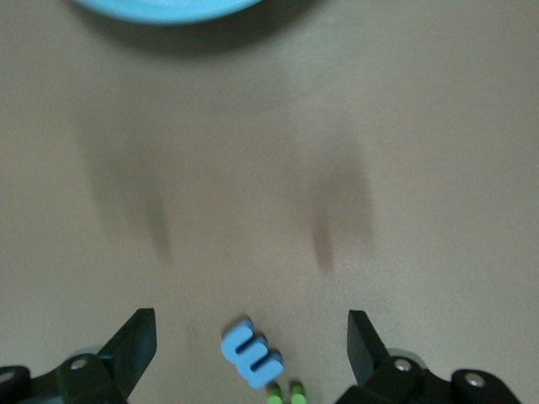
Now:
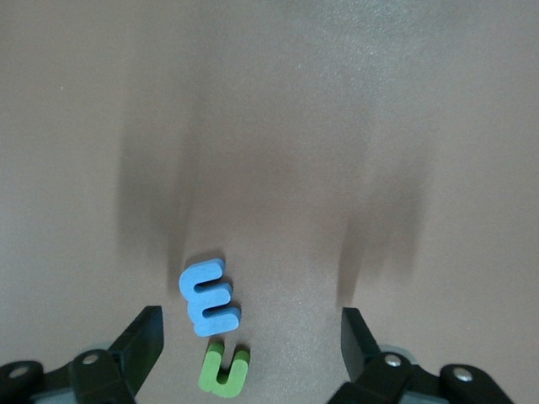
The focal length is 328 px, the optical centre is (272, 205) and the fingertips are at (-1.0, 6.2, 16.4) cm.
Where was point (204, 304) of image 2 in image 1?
[248, 361]
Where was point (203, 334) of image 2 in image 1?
[258, 385]
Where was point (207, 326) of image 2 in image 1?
[258, 378]
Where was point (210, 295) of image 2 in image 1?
[250, 353]
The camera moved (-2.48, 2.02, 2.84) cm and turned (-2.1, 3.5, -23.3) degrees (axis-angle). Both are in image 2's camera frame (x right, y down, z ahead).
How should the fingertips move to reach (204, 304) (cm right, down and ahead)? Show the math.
Match in image 1: (248, 361)
Lens distortion: small
Without the rotation = (248, 361) rotated by (2.1, -3.5, 23.3) degrees = (171, 323)
Disparity in x = 171 - 204 = -33 px
Pixels from centre = 171 - 272 = -101 px
Depth = (focal length * move right - pixels from centre * move ahead) / disparity = (328 * (-2.48) - (-101) * 2.84) / (-33) = (-813.44 - (-286.84)) / (-33) = -526.6 / (-33) = 16.0 cm
Right of the camera = (x - centre x) * depth / focal length = (204 - 272) * 16.0 / 328 = -3.3 cm
Down from the camera = (y - centre y) * depth / focal length = (304 - 205) * 16.0 / 328 = 4.8 cm
From the fingertips = (right, down, depth) - fingertips = (-3.3, 4.8, 16.0) - (-1.0, 6.2, 16.4) = (-2.3, -1.4, -0.4) cm
Between the fingers? maybe
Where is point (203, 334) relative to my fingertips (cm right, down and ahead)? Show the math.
Match in image 1: (258, 385)
Lens distortion: small
Without the rotation = (258, 385) rotated by (2.1, -3.5, 23.3) degrees = (172, 348)
Disparity in x = 172 - 203 = -31 px
Pixels from centre = 172 - 272 = -100 px
Depth = (focal length * move right - pixels from centre * move ahead) / disparity = (328 * (-2.48) - (-100) * 2.84) / (-31) = (-813.44 - (-284)) / (-31) = -529.44 / (-31) = 17.1 cm
Right of the camera = (x - centre x) * depth / focal length = (203 - 272) * 17.1 / 328 = -3.6 cm
Down from the camera = (y - centre y) * depth / focal length = (334 - 205) * 17.1 / 328 = 6.7 cm
From the fingertips = (right, down, depth) - fingertips = (-3.6, 6.7, 17.1) - (-1.0, 6.2, 16.4) = (-2.6, 0.5, 0.7) cm
Between the fingers? maybe
